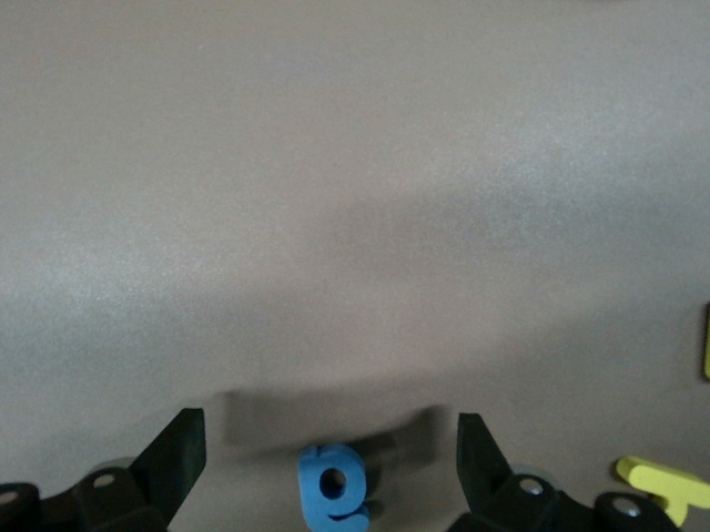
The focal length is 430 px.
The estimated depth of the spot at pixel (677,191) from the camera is 158 millimetres.
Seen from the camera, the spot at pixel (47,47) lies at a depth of 153 millimetres.
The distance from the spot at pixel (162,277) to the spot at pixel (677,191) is 192 millimetres.
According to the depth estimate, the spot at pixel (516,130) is 156 millimetres from the camera.
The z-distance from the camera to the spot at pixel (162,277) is 156 millimetres.
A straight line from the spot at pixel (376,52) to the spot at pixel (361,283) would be 84 millimetres long.
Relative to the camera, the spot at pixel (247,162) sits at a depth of 155 millimetres.
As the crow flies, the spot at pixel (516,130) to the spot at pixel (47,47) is 171 millimetres.
